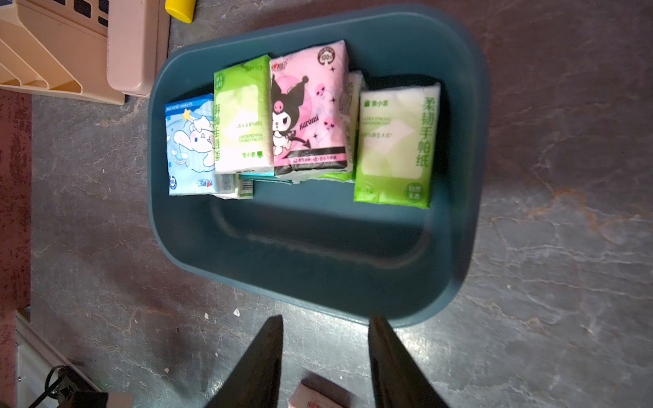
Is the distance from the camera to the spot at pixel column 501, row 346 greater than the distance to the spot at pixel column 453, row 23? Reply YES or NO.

YES

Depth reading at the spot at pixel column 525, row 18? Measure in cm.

14.9 cm.

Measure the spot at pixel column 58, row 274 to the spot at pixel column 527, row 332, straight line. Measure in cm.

Just about 67.0 cm.

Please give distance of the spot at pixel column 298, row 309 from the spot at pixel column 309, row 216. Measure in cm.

Best guess: 9.0 cm.

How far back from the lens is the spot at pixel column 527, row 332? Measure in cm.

Its depth is about 15.8 cm.

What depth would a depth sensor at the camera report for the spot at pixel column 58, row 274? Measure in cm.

Somewhere near 41.2 cm.

